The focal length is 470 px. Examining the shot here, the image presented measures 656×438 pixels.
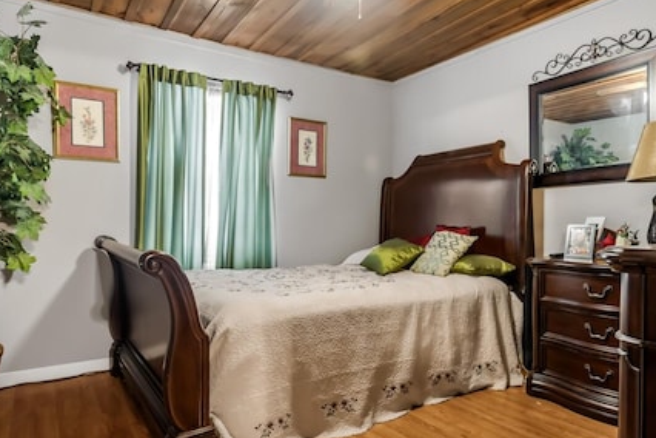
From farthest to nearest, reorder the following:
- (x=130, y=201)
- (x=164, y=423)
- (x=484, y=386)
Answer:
(x=130, y=201) → (x=484, y=386) → (x=164, y=423)

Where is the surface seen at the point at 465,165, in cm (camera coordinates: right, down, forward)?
(114, -44, 375)

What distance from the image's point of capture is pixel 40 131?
3.38 meters

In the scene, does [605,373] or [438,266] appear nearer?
[605,373]

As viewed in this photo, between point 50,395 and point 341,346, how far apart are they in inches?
75.5

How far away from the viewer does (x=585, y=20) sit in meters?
2.92

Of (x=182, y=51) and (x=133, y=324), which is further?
(x=182, y=51)

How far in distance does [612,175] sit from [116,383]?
3.44 m

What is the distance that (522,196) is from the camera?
3211 millimetres

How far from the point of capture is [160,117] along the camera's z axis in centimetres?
366

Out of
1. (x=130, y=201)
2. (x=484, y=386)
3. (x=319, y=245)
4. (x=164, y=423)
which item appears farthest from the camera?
(x=319, y=245)

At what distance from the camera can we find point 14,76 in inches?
112

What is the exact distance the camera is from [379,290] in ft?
8.76

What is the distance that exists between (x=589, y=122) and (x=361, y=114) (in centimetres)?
226

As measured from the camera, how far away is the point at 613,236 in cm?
265

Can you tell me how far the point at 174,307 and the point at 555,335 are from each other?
213 cm

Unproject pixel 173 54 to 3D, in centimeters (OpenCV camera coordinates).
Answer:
(-116, -125, 379)

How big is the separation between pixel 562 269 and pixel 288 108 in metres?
2.68

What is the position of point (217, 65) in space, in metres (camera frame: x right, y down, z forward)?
(-0.86, -1.23, 3.96)

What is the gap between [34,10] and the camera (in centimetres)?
336

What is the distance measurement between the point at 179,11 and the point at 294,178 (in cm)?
156

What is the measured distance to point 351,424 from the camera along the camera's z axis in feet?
7.94

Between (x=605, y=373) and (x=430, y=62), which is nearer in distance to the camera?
(x=605, y=373)
